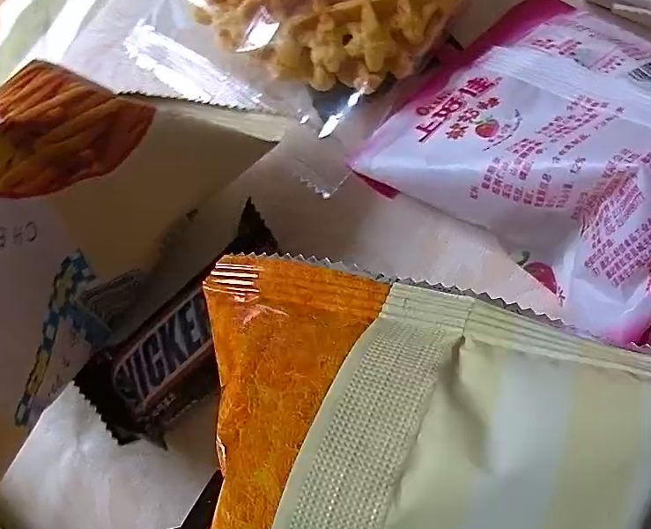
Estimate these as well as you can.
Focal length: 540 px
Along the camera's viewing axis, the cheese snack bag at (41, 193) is 129 millimeters out.
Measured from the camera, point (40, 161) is 128 millimeters away.
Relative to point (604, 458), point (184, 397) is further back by 86 millimeters.
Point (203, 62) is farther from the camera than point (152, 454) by 40 millimeters.
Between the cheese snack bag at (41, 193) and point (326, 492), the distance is 107 millimeters.
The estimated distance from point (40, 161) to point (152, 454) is 91 millimeters.
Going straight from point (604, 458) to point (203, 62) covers 186 millimeters.
